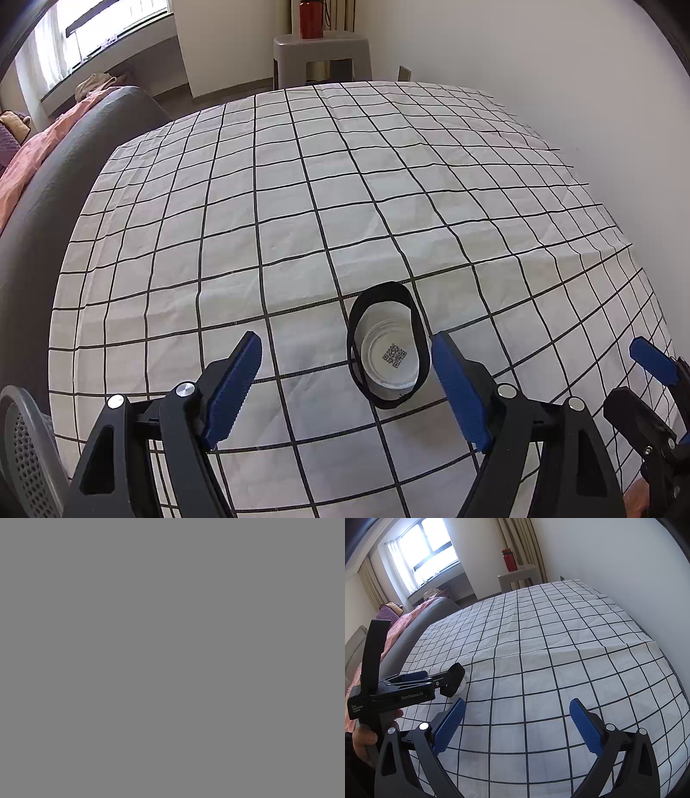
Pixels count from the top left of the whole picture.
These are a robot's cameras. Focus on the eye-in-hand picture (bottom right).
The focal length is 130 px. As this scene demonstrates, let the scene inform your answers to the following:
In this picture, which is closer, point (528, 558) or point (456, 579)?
point (528, 558)

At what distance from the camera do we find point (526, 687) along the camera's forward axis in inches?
7.28

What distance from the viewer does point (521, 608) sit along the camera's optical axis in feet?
1.142

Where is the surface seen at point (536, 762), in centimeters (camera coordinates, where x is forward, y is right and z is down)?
(11.4, 2.1, 11.1)

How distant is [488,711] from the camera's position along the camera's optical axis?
0.175m

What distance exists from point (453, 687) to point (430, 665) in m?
0.166

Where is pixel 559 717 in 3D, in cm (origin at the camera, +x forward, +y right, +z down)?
(14.4, 5.0, 6.6)

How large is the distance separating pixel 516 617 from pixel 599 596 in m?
0.252

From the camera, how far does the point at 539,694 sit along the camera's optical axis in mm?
171

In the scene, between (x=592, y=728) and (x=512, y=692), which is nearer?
(x=592, y=728)

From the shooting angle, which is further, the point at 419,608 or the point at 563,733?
the point at 419,608

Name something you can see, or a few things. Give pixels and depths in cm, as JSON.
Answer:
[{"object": "cup", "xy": [461, 688], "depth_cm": 21.1}]

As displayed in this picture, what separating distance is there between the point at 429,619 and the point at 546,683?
95.9cm

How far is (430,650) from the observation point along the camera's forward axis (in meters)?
0.364

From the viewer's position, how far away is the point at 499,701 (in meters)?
0.181

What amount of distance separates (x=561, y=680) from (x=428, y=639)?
0.487 meters

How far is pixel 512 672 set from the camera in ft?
0.684

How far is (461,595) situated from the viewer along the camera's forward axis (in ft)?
6.877
